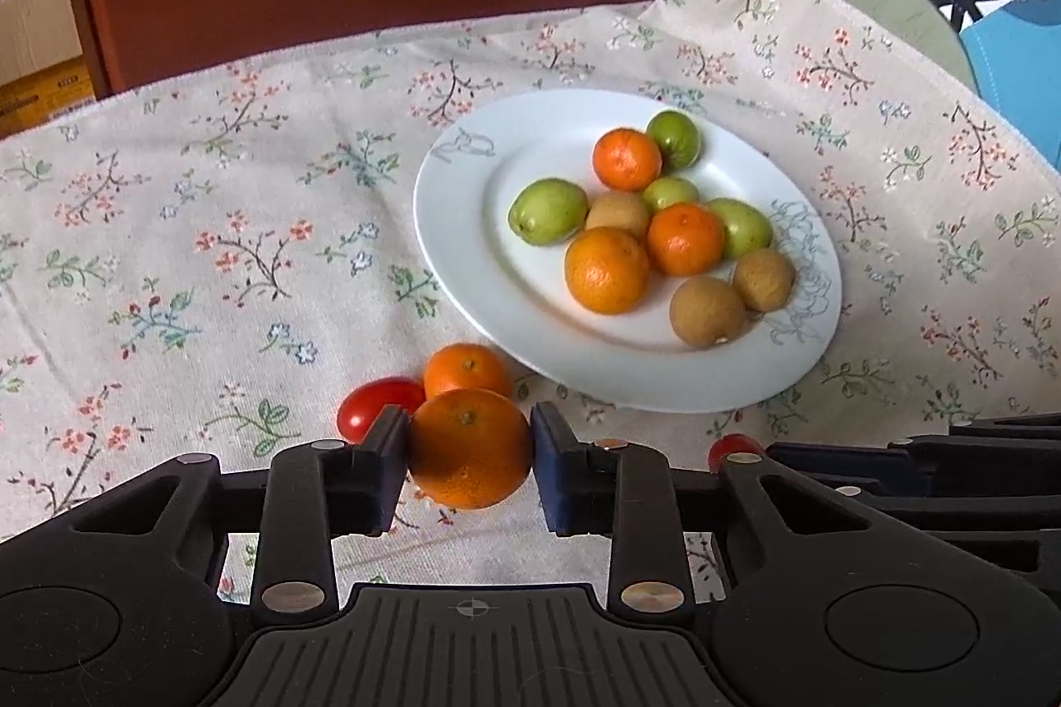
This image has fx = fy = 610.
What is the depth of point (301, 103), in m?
0.328
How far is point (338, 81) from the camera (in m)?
0.337
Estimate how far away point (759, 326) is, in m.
0.240
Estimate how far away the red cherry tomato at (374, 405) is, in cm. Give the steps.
Real size ~ 3.1 cm
Endpoints: (336, 427), (417, 382)
Size in the image = sqrt((417 - 336)**2 + (427 - 382)**2) = 93 px
Distance = focal length * real size / size in the image = 610 * 3.1 / 93 = 20.3 cm
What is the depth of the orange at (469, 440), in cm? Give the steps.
Real size ~ 2.9 cm
Endpoints: (469, 389), (469, 508)
Size in the image = 508 - 389 = 119 px
Distance = focal length * real size / size in the image = 610 * 2.9 / 119 = 14.9 cm
